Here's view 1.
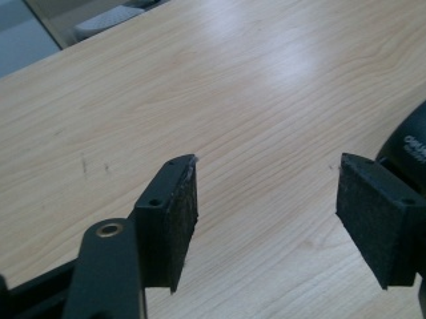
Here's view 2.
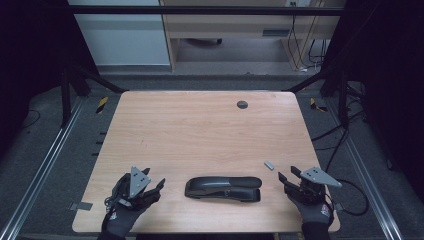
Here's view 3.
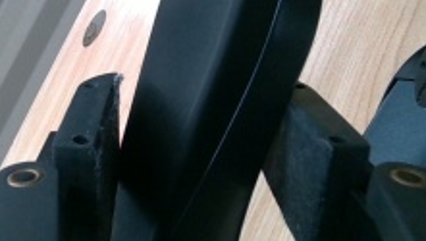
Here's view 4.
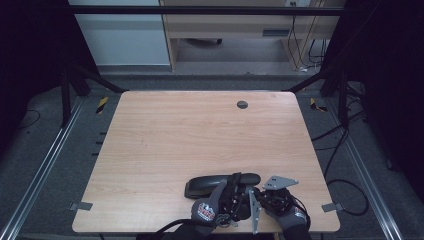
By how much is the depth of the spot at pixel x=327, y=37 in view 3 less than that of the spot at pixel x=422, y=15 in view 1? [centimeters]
7.4 cm.
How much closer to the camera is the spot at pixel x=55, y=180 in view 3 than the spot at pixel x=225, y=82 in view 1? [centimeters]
24.4 cm.
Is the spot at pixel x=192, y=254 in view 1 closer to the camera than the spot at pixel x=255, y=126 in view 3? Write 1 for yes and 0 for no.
0
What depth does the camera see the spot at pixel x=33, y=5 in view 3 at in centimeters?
~134.1 cm.
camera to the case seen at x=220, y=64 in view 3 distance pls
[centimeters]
~7.6 cm.
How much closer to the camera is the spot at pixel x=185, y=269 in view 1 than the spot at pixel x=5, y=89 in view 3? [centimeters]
115.6 cm.
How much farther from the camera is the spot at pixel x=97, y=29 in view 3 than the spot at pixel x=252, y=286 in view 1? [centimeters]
28.1 cm.
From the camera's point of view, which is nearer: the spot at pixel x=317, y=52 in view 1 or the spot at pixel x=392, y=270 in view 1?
The spot at pixel x=392, y=270 in view 1.
